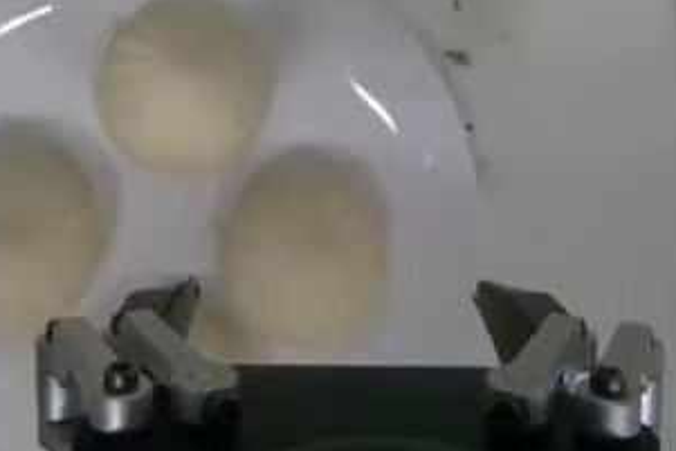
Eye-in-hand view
Query: What's the depth to the baozi?
Result: Approx. 33.5 cm.
Query: Is the baozi's width under 3 cm?
Result: No.
